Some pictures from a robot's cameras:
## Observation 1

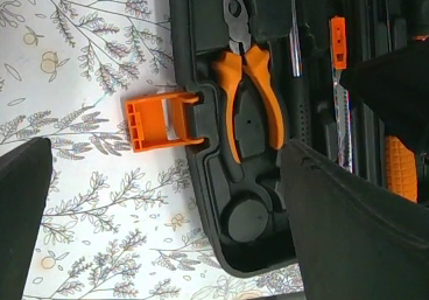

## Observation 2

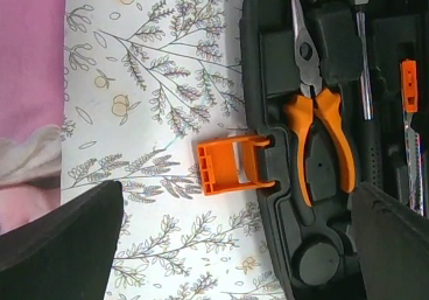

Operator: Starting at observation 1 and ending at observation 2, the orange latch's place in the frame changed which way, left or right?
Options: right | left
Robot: right
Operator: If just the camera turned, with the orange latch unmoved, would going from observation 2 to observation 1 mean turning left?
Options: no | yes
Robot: no
